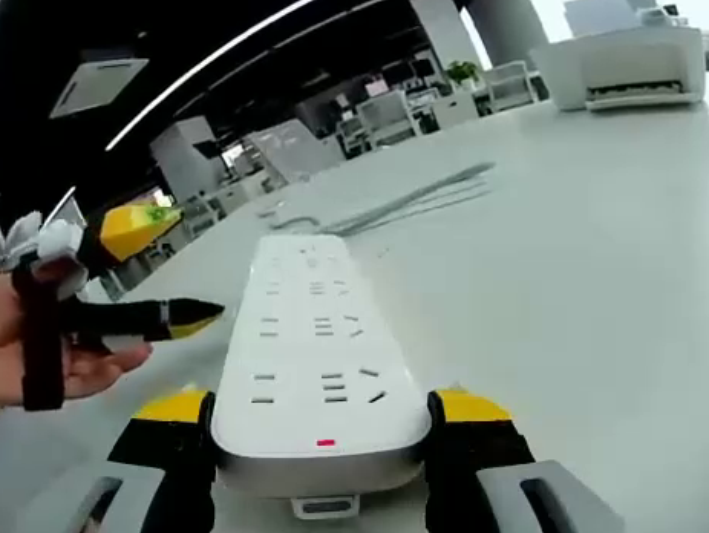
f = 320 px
[request] Would you say the spot at pixel (362, 95) sits under 10 m away from the camera? Yes or no?
[reply] yes
[request] Depth estimate for the spot at pixel (409, 32), please. Report lengths in metres. Leave out the unit.
[reply] 4.55
[request] How far would I have to move to get from the spot at pixel (417, 11) to the spot at pixel (362, 95) in a straight line? Report lengths in metres. Leave out the unit.
[reply] 1.85
[request] So how far away from us is the spot at pixel (97, 403) in this picture? Report lengths in metres. Leave out the unit.
[reply] 0.22
[request] How much farther away does the spot at pixel (161, 193) sit than the spot at pixel (417, 11)? Report lengths in metres. Leave out the unit.
[reply] 1.19
